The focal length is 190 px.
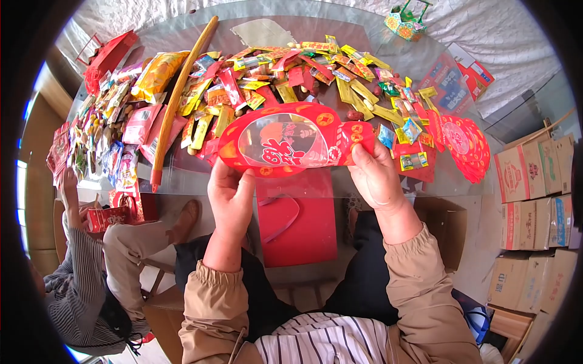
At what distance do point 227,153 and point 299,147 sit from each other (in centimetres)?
13.5

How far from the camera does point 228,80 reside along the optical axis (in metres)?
0.348

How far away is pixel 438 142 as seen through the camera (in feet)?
1.389

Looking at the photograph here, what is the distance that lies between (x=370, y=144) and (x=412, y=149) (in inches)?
10.96

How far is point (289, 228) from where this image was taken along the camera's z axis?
56.6 centimetres

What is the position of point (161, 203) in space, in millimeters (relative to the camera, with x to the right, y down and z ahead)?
(-732, 93, 766)

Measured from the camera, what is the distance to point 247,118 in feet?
0.558

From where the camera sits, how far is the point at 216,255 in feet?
0.853

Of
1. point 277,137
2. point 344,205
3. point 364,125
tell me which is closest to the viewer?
point 364,125

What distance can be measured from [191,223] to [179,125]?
1.804 feet

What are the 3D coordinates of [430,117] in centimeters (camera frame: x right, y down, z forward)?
(37.8, -19.8, 42.9)

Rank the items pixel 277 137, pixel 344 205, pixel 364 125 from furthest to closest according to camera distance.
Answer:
pixel 344 205
pixel 277 137
pixel 364 125

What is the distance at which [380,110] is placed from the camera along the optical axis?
0.406 m

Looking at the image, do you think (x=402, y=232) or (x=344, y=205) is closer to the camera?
(x=402, y=232)

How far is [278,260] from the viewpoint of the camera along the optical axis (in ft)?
1.833

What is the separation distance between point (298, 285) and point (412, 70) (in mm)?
1420

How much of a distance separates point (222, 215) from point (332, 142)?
0.591 feet

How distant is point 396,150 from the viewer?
1.323ft

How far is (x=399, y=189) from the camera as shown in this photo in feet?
0.778

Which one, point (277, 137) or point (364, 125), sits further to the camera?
point (277, 137)

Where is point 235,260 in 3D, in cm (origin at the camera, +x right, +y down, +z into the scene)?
(-10.9, 12.3, 27.5)

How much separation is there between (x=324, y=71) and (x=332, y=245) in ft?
1.660

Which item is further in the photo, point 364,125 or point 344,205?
point 344,205
